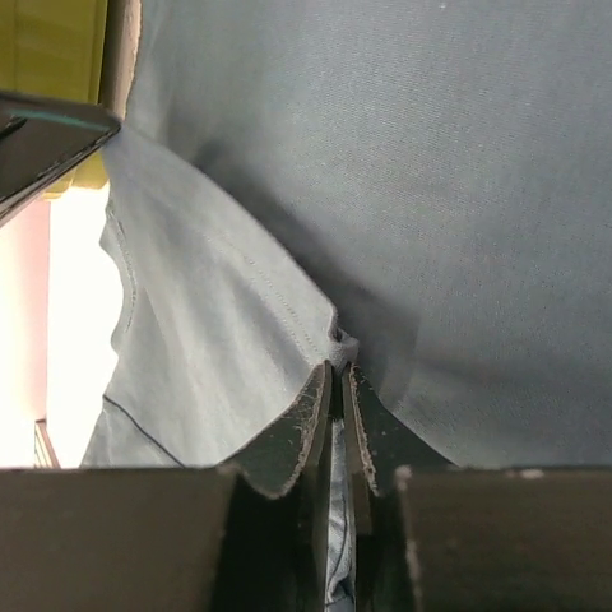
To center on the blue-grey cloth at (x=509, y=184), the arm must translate right.
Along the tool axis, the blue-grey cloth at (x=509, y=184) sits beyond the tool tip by 2.3 cm.
